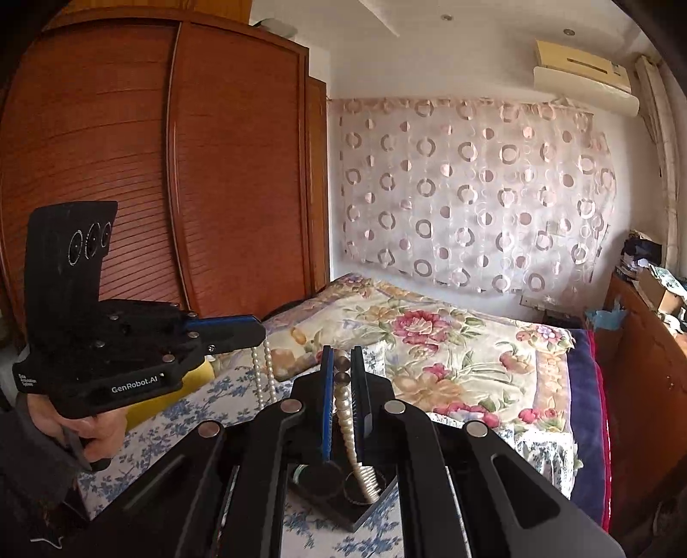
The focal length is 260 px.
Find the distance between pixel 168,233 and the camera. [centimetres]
~78.7 cm
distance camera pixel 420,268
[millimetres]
~2110 mm
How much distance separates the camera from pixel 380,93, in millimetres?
~1732 mm
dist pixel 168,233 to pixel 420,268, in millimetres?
~1831 mm
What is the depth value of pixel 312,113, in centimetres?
~184.4 cm
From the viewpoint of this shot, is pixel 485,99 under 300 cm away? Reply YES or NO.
YES
